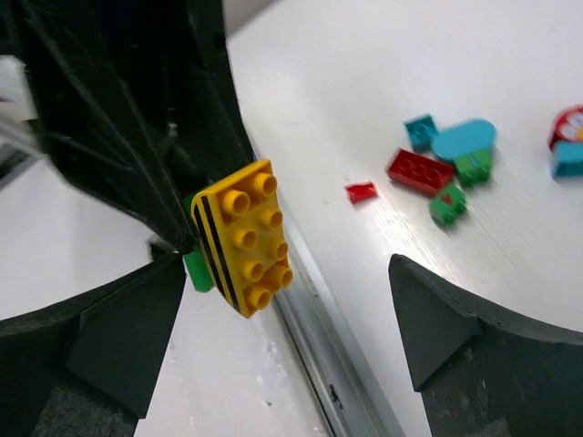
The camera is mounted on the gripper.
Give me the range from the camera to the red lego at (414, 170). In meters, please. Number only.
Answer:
0.388
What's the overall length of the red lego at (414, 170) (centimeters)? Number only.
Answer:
6.6
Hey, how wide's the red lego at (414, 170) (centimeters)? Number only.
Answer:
3.7
